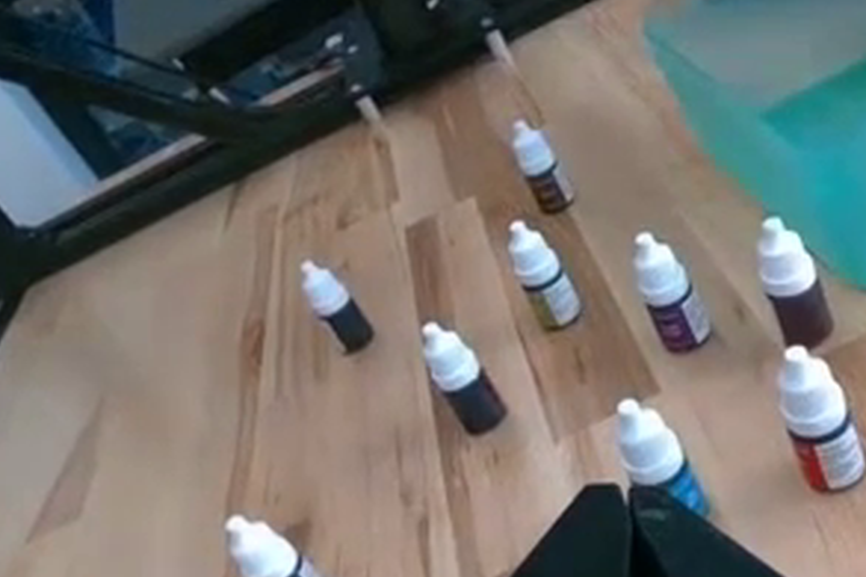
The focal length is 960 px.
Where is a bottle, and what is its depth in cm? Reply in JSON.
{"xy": [536, 261], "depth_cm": 39.5}
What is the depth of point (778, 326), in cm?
35.4
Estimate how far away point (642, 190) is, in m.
0.472
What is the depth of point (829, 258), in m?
0.355
